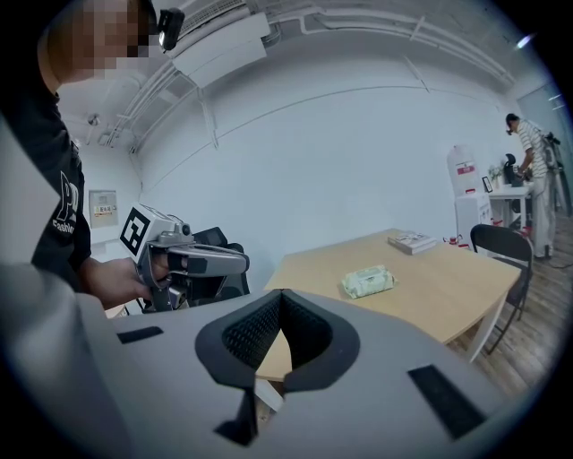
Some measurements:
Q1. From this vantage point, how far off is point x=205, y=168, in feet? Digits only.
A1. 4.4

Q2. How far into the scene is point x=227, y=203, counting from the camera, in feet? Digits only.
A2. 4.3

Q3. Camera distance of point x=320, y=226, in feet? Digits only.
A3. 3.8

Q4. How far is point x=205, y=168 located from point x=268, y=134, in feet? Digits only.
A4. 2.6

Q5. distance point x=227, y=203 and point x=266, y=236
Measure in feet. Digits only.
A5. 1.7

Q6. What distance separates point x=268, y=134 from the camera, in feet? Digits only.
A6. 3.8

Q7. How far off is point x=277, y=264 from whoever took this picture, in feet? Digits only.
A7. 4.2

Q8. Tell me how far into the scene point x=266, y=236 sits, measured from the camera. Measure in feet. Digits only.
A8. 4.1

